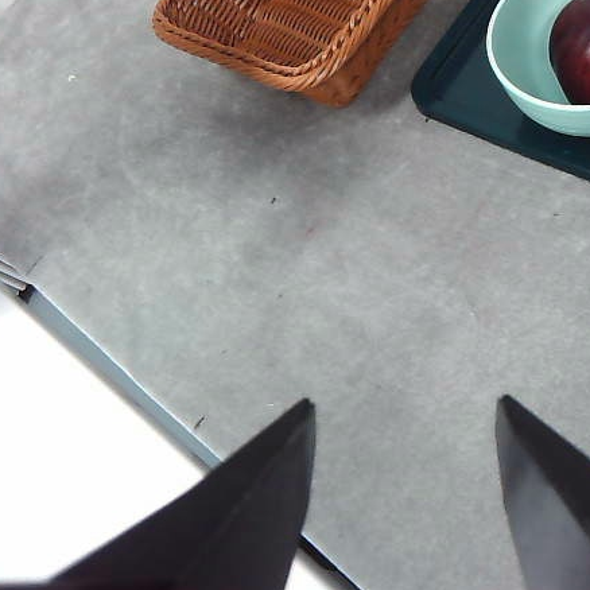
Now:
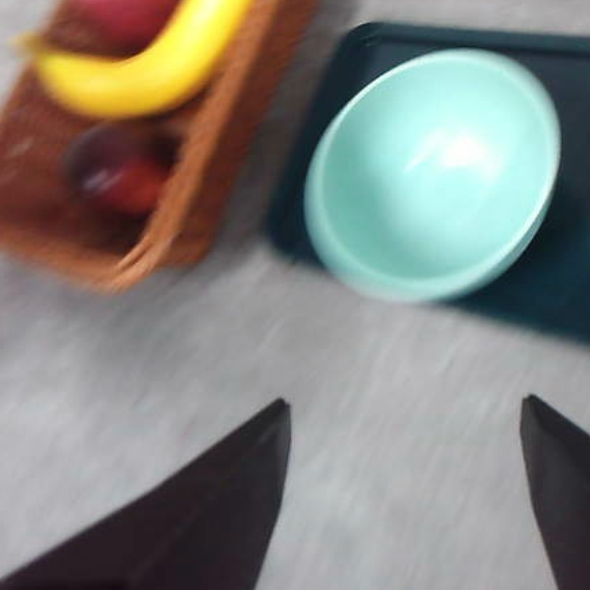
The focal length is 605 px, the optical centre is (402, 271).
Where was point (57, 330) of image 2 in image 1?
[208, 139]
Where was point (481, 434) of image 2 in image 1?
[575, 266]
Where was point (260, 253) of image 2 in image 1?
[401, 107]
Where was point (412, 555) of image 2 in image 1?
[493, 348]
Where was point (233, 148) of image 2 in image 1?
[404, 12]
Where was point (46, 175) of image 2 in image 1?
[230, 10]
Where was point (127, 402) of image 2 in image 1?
[261, 201]
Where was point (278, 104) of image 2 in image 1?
out of view
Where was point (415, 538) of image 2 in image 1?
[498, 336]
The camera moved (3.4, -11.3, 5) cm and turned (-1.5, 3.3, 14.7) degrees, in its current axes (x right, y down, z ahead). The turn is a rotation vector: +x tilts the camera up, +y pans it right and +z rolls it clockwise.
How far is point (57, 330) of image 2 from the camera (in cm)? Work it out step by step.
In image 1: (208, 139)
Lens distortion: small
Without the rotation = (208, 139) rotated by (1.5, -3.3, -14.7) degrees = (138, 179)
Parallax in y = 179 - 330 = -151 px
Pixels from centre = 179 - 271 = -92 px
Depth = (focal length × move down - pixels from centre × move ahead) / parallax = (605 × (-11.3) - (-92) × 5) / (-151) = (-6836.5 - (-460)) / (-151) = -6376.5 / (-151) = 42.2 cm
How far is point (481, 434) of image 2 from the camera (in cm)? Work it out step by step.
In image 1: (575, 266)
Lens distortion: small
Without the rotation = (575, 266) rotated by (1.5, -3.3, -14.7) degrees = (530, 212)
Parallax in y = 212 - 434 = -222 px
Pixels from centre = 212 - 271 = -59 px
Depth = (focal length × move down - pixels from centre × move ahead) / parallax = (605 × (-11.3) - (-59) × 5) / (-222) = (-6836.5 - (-295)) / (-222) = -6541.5 / (-222) = 29.5 cm
